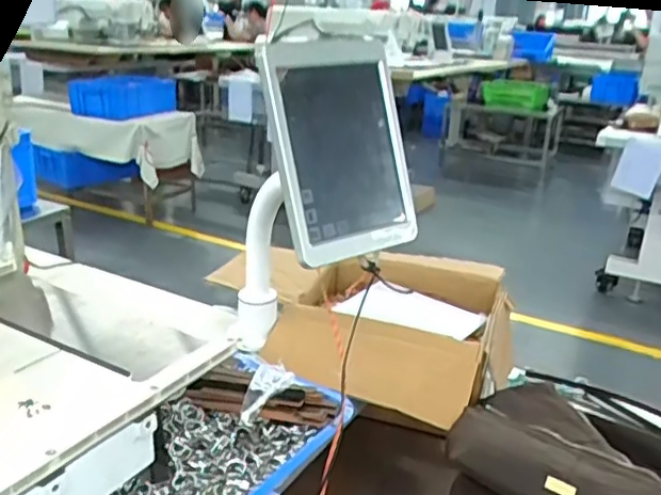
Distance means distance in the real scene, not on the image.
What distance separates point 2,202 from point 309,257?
588 millimetres

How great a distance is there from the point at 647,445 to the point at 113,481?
24.20 inches

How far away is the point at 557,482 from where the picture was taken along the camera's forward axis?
2.056 ft

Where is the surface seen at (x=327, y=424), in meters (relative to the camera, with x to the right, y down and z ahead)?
(-0.003, 0.182, 0.661)

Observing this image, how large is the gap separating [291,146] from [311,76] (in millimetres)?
72

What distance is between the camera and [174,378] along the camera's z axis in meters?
0.558

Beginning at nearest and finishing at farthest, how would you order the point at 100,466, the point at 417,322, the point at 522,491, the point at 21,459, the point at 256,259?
the point at 21,459 < the point at 100,466 < the point at 522,491 < the point at 256,259 < the point at 417,322

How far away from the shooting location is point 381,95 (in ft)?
2.296

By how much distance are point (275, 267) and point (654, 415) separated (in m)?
0.581

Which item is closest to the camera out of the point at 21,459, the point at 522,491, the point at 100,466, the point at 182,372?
the point at 21,459

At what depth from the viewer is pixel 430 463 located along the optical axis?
82.7 centimetres

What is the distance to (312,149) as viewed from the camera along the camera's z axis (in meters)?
0.612

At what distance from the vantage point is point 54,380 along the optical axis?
537 mm

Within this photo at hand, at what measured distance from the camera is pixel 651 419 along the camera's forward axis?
91.8 cm

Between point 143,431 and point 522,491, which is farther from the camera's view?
point 522,491

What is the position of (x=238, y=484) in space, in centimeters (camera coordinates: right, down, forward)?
(-8.4, 21.7, 58.7)

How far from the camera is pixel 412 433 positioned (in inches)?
34.32

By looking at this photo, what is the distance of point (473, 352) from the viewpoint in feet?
2.619

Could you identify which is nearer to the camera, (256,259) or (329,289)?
(256,259)

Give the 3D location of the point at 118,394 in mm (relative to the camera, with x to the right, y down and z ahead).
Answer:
(-175, 121, 530)

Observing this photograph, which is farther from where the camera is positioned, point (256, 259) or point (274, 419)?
point (256, 259)

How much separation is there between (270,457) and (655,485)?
1.276 ft

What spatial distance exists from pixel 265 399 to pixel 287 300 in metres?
0.289
